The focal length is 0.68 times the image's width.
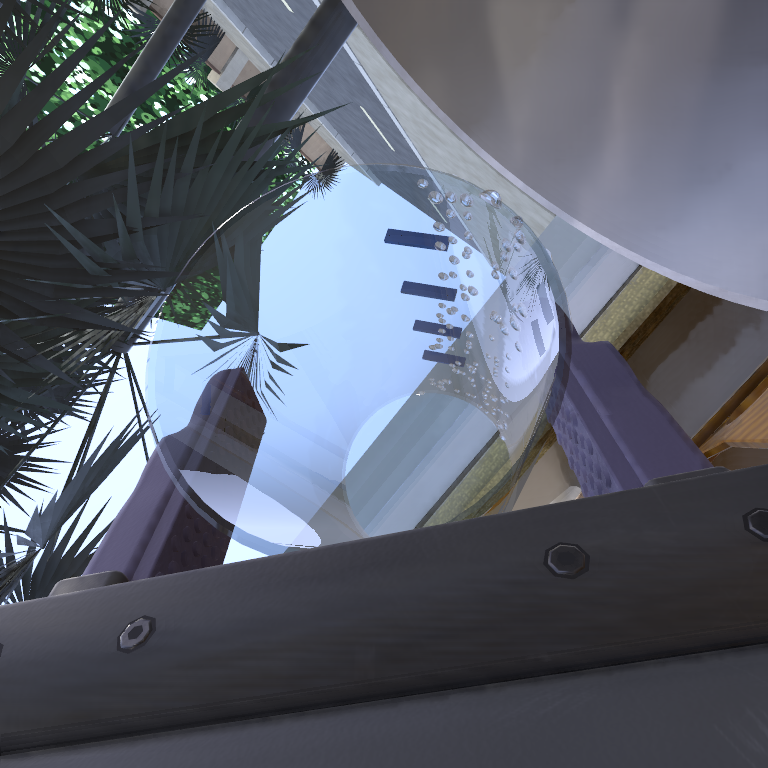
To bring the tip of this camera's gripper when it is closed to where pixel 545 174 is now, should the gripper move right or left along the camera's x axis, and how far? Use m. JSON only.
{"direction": "right", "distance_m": 0.047}

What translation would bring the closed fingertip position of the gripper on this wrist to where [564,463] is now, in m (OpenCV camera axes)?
(0.323, 0.148, 0.798)

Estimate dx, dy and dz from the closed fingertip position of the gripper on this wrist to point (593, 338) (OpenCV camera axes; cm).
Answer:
(28.0, -5.5, 55.8)

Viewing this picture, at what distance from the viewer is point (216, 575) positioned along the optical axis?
0.222 ft

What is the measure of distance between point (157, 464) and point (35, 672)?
5.8 centimetres

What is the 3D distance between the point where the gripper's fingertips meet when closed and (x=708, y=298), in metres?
0.927

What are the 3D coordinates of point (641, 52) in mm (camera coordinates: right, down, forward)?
(72, -93, 149)

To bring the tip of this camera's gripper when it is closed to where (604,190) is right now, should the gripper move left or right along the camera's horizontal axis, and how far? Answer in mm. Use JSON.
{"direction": "right", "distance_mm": 62}

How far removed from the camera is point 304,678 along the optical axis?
53 millimetres

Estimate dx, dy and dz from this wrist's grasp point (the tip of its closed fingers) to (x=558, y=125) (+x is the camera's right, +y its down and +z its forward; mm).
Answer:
(50, -69, 1)

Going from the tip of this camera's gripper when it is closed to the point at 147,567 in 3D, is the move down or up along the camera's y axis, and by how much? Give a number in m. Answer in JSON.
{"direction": "down", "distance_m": 0.037}

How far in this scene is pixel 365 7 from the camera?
12.9 centimetres

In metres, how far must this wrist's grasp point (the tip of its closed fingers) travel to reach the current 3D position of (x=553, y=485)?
0.877

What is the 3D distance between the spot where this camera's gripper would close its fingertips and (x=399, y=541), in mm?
91

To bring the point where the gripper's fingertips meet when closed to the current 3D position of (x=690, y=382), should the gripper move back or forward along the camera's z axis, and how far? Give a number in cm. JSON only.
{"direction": "forward", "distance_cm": 73.5}

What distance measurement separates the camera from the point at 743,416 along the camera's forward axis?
0.654 metres

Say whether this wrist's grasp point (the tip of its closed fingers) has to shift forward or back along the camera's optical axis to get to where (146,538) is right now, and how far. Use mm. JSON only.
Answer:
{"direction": "back", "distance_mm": 56}

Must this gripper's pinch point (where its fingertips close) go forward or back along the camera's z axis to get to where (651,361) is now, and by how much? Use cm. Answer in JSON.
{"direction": "forward", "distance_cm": 76.2}

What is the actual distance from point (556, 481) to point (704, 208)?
0.876m

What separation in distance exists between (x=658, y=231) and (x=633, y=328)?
23.30 inches
